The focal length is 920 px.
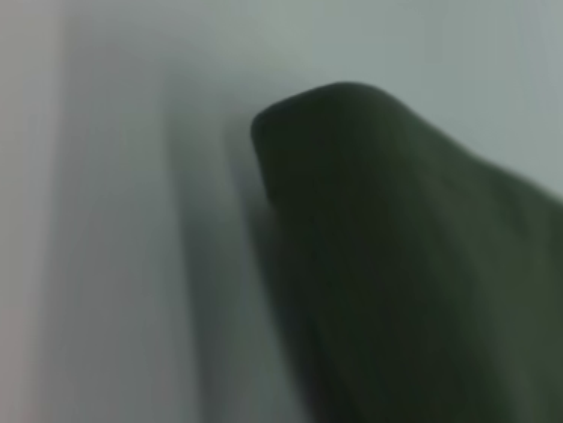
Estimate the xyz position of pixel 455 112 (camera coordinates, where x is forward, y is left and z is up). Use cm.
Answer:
(34.0, -6.5, 3.7)

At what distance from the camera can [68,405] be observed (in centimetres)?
18.0

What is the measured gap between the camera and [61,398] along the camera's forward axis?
18.0 centimetres

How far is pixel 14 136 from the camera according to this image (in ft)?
0.63

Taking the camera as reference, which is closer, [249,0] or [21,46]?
[21,46]

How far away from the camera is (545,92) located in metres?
0.41

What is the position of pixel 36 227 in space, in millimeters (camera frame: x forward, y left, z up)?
(189, 50, -3)

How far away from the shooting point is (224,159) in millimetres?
238

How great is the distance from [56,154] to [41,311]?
3.5cm

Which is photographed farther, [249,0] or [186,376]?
[249,0]

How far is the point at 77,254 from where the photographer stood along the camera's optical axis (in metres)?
0.19

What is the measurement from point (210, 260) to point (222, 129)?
0.126 ft

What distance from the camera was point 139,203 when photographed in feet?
0.69

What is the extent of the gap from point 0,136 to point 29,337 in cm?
4.2

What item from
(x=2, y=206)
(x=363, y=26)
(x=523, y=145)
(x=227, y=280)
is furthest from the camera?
(x=523, y=145)

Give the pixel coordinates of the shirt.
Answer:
[509,352]

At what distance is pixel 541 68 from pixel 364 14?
134 millimetres

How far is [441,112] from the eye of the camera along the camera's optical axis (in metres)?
0.33
